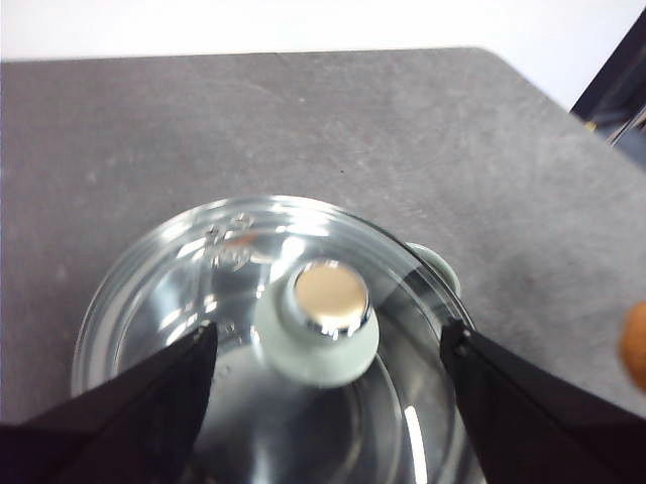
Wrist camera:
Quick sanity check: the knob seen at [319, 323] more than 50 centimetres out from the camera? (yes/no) no
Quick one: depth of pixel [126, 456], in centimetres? That's 8.5 centimetres.
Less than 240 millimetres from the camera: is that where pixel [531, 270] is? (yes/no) no
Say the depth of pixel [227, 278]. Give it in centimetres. 33.0 centimetres, roughly.
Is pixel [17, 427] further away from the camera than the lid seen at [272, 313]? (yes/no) no
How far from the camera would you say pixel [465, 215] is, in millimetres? I'd say 624 millimetres.
